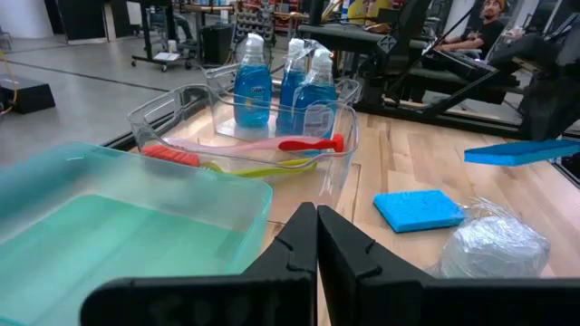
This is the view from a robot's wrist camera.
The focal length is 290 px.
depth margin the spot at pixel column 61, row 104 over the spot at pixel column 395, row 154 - 196 centimeters
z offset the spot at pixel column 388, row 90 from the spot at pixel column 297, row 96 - 22 centimeters
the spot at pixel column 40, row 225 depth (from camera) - 32 centimeters
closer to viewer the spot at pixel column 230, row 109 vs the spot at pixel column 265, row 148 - the spot at pixel column 265, row 148
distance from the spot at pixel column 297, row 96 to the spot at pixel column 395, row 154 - 21 centimeters
